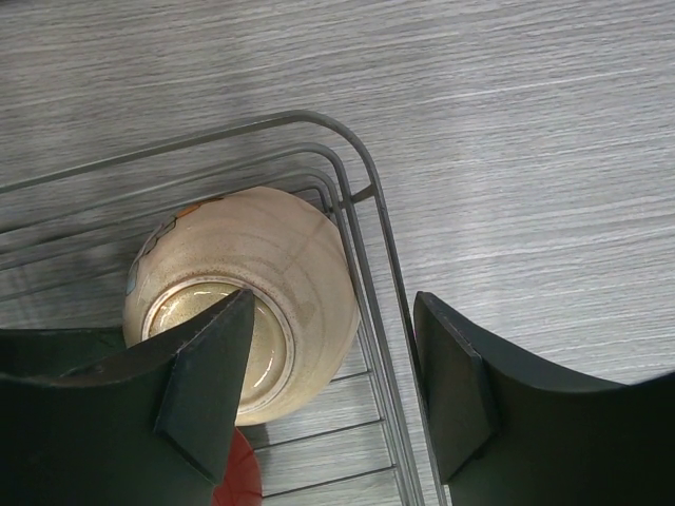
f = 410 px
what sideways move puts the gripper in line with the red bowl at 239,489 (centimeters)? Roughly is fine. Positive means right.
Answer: -5
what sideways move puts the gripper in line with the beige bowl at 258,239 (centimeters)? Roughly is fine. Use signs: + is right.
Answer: -3
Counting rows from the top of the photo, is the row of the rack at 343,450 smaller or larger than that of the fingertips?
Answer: Larger.
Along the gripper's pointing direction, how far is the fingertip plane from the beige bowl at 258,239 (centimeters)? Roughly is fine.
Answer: 2
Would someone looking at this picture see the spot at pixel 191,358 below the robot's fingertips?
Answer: Yes.
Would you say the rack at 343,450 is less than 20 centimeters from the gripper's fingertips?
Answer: Yes.
